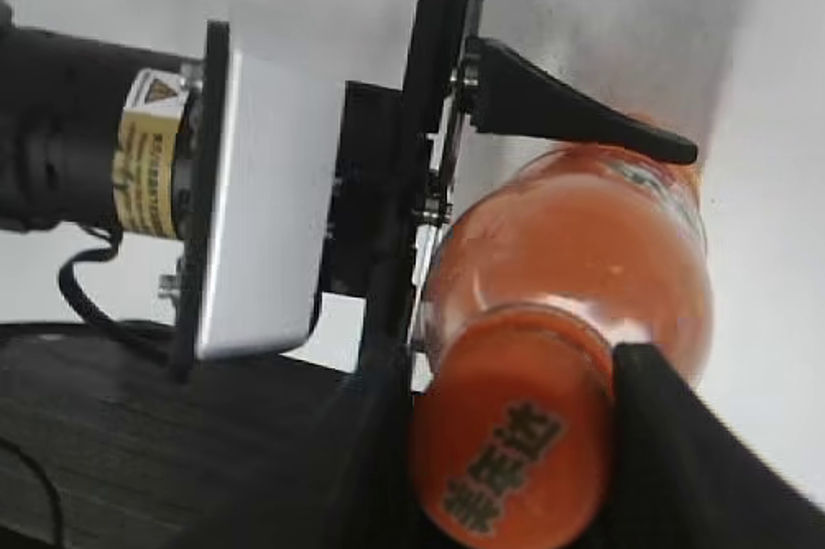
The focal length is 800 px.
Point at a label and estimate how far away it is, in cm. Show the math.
Pixel: (155, 104)
Opposite edges: (142, 231), (154, 71)
Span in the image = √((154 - 142)² + (231 - 71)²) = 160 px
True span ≈ 4.7 cm
Depth = focal length × true span / span in the image = 800 × 4.7 / 160 = 23.5 cm
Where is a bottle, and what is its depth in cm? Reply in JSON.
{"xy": [579, 260], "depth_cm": 14.4}
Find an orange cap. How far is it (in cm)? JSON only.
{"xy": [510, 438], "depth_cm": 10.4}
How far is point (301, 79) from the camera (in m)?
0.162
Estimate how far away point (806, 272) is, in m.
0.325
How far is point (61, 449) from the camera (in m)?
1.361
